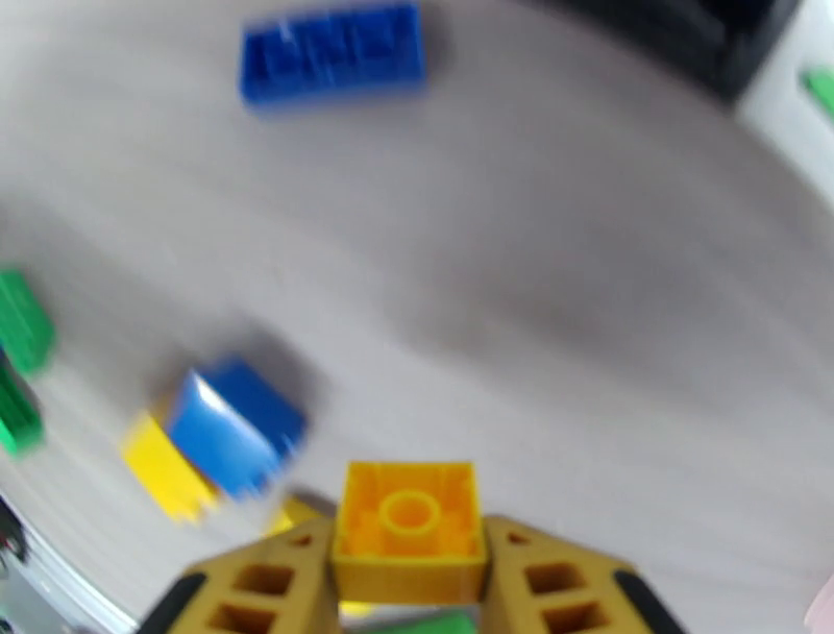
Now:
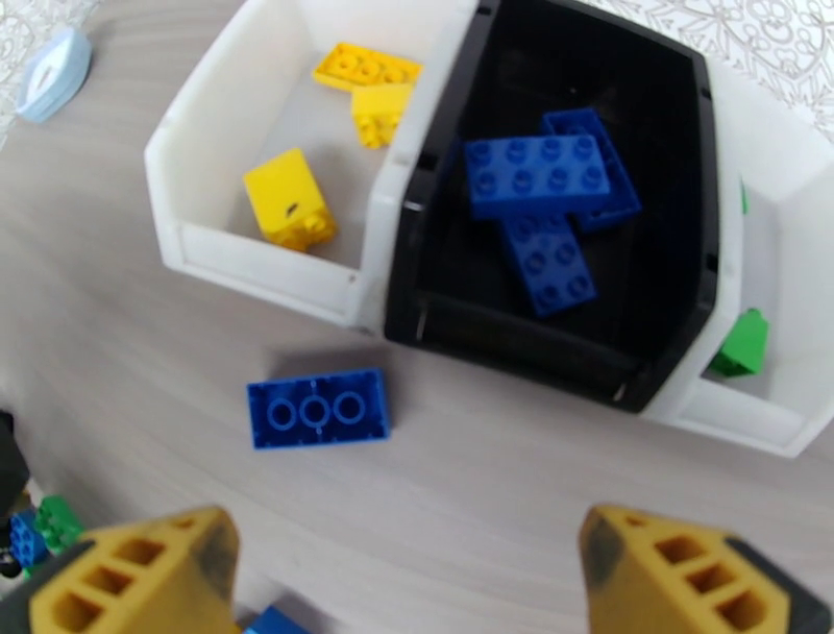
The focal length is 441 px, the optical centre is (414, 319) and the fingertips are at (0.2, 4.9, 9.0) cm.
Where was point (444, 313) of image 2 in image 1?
out of view
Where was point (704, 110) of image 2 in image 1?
out of view
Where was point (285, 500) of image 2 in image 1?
[272, 185]
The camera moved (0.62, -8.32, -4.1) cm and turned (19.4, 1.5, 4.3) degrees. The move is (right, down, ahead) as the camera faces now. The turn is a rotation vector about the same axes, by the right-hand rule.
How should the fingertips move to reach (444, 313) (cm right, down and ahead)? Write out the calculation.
Match in image 1: out of view, so can't triangulate
Depth ≈ 16.8 cm
Right of the camera = (x - centre x) * depth / focal length = (444 - 414) * 16.8 / 441 = 1.1 cm
Down from the camera = (y - centre y) * depth / focal length = (313 - 319) * 16.8 / 441 = -0.2 cm
From the fingertips = (right, down, depth) - fingertips = (1.1, -0.2, 16.8) - (0.2, 4.9, 9.0) = (0.9, -5.1, 7.8) cm
Is that point where the fingertips would close? no
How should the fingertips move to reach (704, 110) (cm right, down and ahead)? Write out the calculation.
Match in image 1: out of view, so can't triangulate
Depth ≈ 14.1 cm
Right of the camera ≈ 12.8 cm
Down from the camera ≈ -9.3 cm
From the fingertips = (right, down, depth) - fingertips = (12.8, -9.3, 14.1) - (0.2, 4.9, 9.0) = (12.6, -14.2, 5.1) cm
Is that point where the fingertips would close? no
